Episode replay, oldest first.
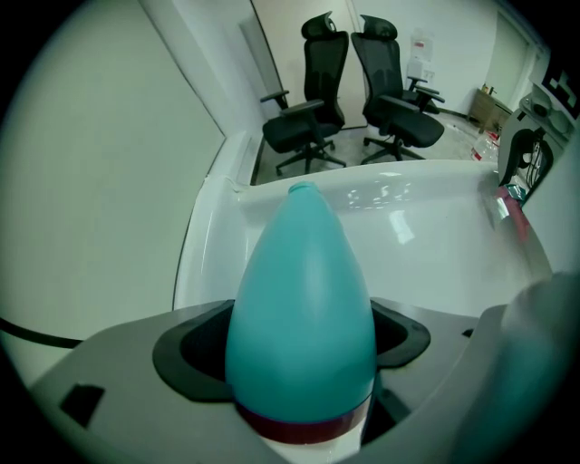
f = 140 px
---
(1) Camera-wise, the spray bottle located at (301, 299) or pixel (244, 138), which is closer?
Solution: the spray bottle located at (301, 299)
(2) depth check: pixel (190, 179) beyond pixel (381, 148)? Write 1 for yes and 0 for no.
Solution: 0
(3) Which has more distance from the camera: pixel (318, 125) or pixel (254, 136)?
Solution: pixel (254, 136)
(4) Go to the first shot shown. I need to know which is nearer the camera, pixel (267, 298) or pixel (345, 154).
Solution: pixel (267, 298)
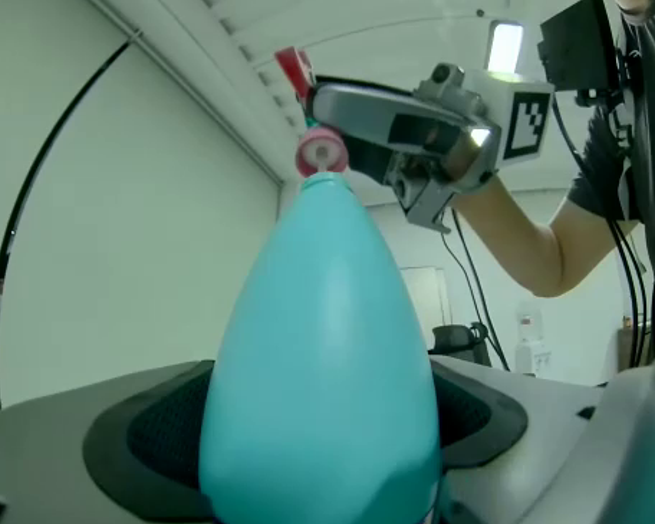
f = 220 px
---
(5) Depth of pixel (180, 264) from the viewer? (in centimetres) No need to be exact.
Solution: 107 cm
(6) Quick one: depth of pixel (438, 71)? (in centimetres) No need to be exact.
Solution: 14 cm
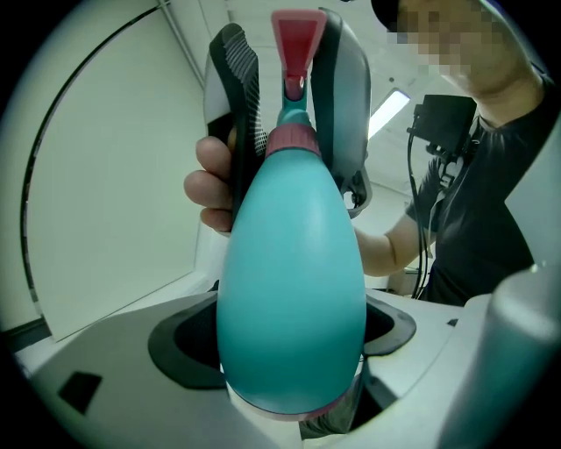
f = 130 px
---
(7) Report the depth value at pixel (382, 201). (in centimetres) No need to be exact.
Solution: 296 cm
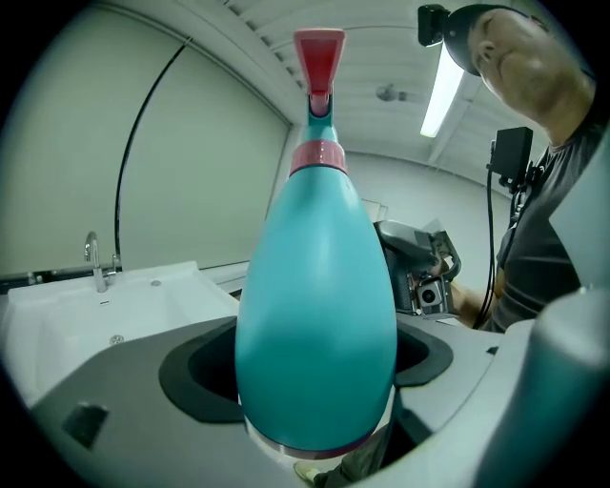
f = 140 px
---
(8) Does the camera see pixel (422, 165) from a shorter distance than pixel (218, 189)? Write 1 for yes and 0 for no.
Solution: 0
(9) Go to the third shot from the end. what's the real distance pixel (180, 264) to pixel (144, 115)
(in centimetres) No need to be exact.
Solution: 86 cm
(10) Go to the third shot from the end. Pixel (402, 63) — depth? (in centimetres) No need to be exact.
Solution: 125 cm
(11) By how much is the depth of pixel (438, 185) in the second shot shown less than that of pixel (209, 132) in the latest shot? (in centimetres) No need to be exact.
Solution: 88 cm
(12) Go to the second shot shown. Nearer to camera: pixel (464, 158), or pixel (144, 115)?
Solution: pixel (464, 158)
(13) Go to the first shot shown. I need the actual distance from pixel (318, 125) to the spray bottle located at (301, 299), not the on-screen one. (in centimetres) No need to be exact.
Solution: 95 cm
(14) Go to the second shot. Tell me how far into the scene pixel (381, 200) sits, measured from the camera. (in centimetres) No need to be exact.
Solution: 287 cm
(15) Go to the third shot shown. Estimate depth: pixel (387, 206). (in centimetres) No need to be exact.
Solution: 297 cm
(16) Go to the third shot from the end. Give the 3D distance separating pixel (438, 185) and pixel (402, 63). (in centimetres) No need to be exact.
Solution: 186 cm
